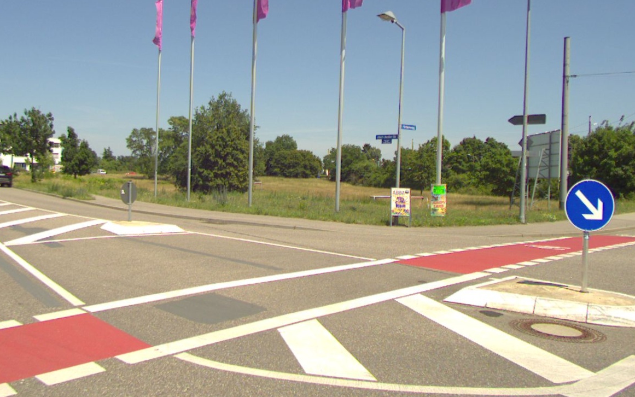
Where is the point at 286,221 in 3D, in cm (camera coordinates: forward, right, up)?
(1755, -102, -70)

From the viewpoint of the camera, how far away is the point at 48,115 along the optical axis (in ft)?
128

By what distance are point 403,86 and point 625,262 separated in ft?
30.8

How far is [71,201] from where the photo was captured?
24.0 meters

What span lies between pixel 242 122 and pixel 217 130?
798 cm

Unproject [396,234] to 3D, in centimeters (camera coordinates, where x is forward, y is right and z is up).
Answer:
(1548, 210, -95)

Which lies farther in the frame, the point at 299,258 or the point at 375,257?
the point at 375,257

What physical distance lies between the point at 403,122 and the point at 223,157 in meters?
43.2

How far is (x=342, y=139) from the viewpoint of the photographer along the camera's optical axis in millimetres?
22214

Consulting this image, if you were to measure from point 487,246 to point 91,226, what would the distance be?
9667 mm

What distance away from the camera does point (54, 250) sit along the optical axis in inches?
375

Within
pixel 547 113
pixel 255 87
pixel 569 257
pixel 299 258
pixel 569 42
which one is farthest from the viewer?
pixel 569 42

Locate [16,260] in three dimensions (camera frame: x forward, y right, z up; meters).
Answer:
(8.40, -4.98, -1.00)

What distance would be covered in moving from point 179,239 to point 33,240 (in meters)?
3.09

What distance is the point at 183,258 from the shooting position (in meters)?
8.99

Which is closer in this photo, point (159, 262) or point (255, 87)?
point (159, 262)

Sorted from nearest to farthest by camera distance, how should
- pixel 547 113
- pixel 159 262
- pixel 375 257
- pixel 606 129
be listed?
1. pixel 159 262
2. pixel 375 257
3. pixel 547 113
4. pixel 606 129

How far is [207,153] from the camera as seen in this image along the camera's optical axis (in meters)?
57.5

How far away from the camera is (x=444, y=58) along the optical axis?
21.8 metres

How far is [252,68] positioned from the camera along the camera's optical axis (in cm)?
2341

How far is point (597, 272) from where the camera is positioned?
390 inches

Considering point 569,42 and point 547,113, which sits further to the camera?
point 569,42

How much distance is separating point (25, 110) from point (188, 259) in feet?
116
